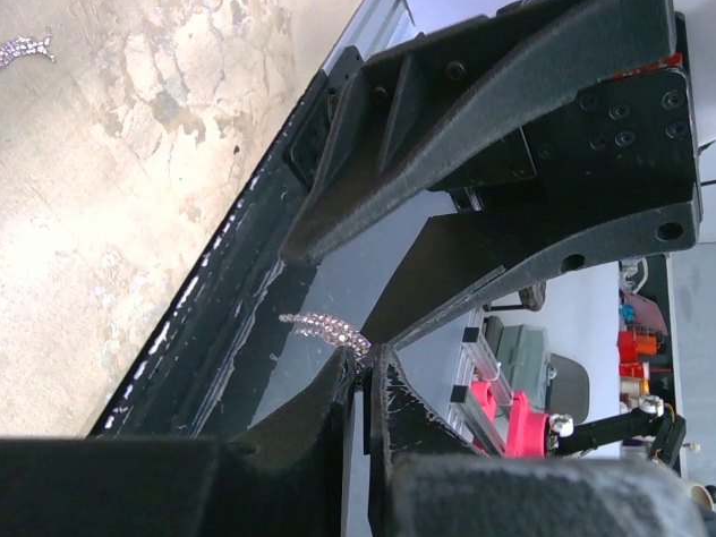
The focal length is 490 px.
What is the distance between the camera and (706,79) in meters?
0.140

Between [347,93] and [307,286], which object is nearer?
[347,93]

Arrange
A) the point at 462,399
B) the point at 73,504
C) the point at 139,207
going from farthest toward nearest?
1. the point at 462,399
2. the point at 139,207
3. the point at 73,504

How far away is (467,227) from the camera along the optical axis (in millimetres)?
190

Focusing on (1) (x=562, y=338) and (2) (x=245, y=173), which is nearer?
(2) (x=245, y=173)

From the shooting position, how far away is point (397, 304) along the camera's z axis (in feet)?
0.569

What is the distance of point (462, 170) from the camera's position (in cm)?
18.7

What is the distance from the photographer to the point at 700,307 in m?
2.628

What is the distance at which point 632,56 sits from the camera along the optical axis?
0.396ft

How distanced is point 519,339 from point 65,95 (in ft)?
7.677

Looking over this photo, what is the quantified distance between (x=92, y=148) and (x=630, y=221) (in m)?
0.304

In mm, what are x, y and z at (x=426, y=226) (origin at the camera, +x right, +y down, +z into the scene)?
(29, -18, 204)

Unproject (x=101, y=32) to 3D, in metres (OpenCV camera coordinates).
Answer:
(-0.162, -0.150, 0.321)

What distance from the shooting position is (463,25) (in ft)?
0.477

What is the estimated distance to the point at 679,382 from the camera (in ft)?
8.241

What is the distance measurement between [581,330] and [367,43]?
2.310 meters

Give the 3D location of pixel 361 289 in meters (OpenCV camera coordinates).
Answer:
(0.006, 0.024, 0.562)

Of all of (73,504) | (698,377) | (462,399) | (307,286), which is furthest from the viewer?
(698,377)

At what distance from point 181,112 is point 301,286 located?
0.182 meters

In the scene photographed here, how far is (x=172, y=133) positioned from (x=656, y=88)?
31.9cm

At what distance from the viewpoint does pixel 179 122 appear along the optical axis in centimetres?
36.8

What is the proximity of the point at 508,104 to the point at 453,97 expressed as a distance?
0.025 metres
